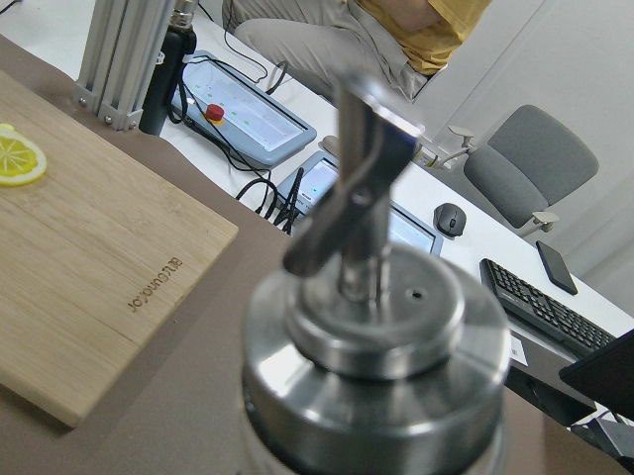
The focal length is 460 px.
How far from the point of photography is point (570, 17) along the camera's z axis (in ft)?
6.246

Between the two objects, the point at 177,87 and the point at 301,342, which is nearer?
the point at 301,342

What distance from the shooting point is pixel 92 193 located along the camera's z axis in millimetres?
405

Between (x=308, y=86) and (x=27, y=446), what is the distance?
3.608 feet

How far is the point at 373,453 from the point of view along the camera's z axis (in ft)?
0.452

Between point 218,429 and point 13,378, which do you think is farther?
point 218,429

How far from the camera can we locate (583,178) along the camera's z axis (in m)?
1.837

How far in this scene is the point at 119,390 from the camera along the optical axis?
0.318 meters

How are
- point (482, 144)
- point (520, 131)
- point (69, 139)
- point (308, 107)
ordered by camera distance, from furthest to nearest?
point (482, 144), point (520, 131), point (308, 107), point (69, 139)

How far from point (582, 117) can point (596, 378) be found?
1.905 meters

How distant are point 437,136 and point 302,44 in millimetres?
1296

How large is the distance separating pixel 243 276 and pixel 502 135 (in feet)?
6.264

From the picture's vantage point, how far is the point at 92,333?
1.044 feet

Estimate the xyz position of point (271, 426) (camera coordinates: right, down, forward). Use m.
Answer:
(-0.016, 0.064, 0.154)

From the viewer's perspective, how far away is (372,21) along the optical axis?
1.280m

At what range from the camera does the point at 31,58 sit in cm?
50.6

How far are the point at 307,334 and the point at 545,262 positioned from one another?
1.114 m

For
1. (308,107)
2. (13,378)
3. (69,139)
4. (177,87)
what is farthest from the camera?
(308,107)

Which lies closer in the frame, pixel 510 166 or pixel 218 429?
pixel 218 429

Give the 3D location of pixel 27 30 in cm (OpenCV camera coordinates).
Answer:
(-46.6, -33.0, 72.9)

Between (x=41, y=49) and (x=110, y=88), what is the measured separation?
34.7 centimetres

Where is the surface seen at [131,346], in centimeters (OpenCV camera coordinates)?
(-13.3, 7.9, 32.6)

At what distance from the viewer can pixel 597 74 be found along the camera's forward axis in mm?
1979
